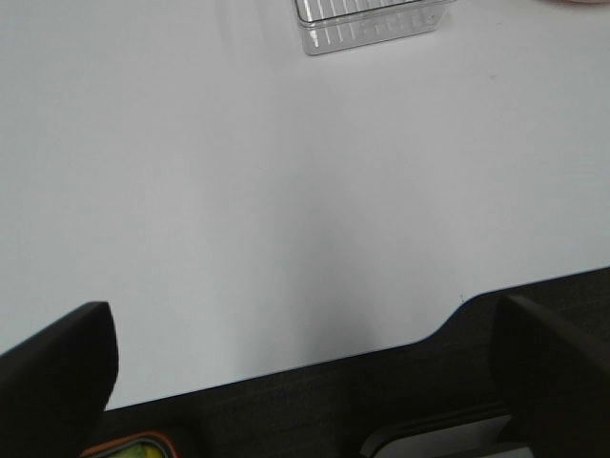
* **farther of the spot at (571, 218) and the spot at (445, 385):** the spot at (445, 385)
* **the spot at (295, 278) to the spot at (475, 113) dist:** 0.20 meters
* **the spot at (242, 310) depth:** 0.35 meters
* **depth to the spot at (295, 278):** 0.35 meters
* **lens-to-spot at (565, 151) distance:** 0.38 meters
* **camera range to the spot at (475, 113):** 0.39 meters
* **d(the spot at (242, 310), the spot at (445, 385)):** 0.69 meters
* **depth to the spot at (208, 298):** 0.35 meters
